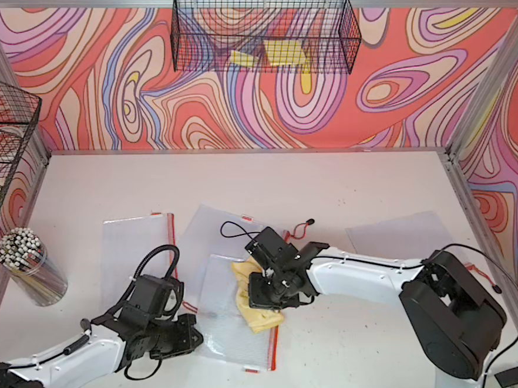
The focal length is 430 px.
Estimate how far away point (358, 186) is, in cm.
114.4
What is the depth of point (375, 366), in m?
0.86
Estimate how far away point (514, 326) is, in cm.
91.7
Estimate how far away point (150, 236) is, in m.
1.05
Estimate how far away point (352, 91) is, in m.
1.13
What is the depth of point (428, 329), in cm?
49.8
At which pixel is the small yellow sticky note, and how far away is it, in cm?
(239, 58), 83.9 cm
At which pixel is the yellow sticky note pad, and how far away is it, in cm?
(280, 51), 91.5 cm
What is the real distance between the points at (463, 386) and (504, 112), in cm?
77.7
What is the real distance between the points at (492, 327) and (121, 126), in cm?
98.2
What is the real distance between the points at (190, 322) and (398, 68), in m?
0.78
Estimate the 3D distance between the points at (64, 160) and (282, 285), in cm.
81.4
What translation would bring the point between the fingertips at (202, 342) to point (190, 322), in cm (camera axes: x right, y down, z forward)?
-1.7, -6.5, -7.9
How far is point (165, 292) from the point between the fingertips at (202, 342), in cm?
19.7
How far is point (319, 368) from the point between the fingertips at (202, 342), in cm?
24.0
